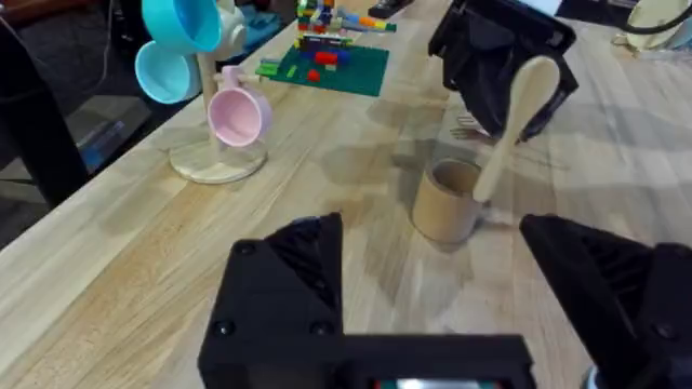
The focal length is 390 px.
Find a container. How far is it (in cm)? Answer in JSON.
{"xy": [448, 202], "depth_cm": 33.5}
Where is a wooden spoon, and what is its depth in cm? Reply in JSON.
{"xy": [514, 119], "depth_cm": 26.3}
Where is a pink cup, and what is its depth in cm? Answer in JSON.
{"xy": [239, 115], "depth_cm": 37.9}
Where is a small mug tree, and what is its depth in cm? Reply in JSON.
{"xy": [210, 82], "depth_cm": 36.8}
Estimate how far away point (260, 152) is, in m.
0.430
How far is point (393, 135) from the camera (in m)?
0.491
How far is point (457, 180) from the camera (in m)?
0.372
